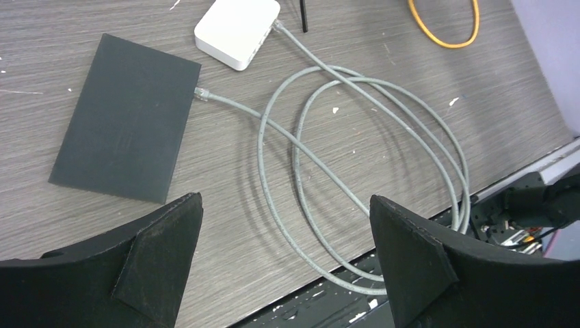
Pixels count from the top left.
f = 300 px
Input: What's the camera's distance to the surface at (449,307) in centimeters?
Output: 7.5
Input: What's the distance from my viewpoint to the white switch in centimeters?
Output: 34.7
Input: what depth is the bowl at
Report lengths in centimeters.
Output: not in frame
